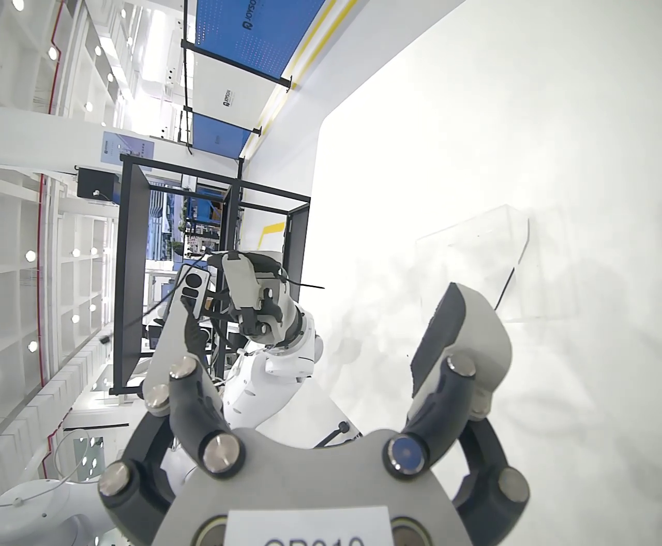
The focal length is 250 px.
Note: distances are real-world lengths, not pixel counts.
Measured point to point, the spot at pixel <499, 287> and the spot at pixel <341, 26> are 9ft apart.
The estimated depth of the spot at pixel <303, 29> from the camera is 7ft.
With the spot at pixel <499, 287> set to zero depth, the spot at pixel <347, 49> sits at 5ft.
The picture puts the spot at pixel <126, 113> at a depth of 13ft.
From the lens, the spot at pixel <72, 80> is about 9ft away.
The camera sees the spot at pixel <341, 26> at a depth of 6ft.
